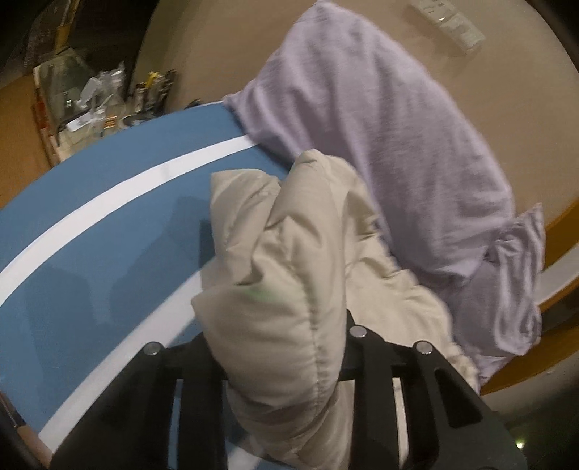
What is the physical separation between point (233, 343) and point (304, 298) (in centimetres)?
2.8

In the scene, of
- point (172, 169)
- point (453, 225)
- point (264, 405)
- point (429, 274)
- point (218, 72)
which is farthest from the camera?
point (218, 72)

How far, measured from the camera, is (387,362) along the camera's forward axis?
0.063 meters

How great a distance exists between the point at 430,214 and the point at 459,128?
167 millimetres

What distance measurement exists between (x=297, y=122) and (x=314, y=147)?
0.050 m

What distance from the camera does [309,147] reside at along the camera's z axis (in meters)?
0.338

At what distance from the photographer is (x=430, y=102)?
10.09 inches

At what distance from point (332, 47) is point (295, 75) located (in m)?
0.089

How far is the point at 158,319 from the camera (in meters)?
0.150

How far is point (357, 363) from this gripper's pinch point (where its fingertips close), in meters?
0.068

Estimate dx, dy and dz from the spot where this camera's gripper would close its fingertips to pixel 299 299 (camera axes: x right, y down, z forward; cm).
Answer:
(0.4, -1.5, -6.4)

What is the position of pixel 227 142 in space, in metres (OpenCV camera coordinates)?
(-0.094, -0.143, 0.309)

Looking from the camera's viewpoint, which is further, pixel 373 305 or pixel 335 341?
pixel 373 305

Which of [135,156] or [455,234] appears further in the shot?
[455,234]

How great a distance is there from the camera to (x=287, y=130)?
0.330m

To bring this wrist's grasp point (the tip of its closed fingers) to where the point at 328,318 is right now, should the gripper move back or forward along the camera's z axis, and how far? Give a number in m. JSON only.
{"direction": "back", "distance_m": 0.063}

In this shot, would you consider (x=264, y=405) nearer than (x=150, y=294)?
Yes

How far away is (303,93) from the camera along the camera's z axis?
0.983 ft

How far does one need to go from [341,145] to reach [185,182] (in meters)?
0.233

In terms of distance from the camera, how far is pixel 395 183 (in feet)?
1.067

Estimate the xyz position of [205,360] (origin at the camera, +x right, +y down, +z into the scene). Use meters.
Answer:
(-0.029, 0.044, 0.065)

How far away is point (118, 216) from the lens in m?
0.168

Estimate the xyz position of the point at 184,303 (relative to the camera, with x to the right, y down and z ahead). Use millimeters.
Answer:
(-90, 58, 170)

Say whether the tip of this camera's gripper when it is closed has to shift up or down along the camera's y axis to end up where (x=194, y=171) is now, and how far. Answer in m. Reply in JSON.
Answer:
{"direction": "up", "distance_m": 0.114}

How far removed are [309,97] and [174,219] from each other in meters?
0.269

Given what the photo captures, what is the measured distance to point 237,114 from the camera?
348mm

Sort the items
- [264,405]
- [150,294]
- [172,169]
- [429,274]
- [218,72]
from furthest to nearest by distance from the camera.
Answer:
[218,72] > [429,274] > [172,169] > [150,294] > [264,405]
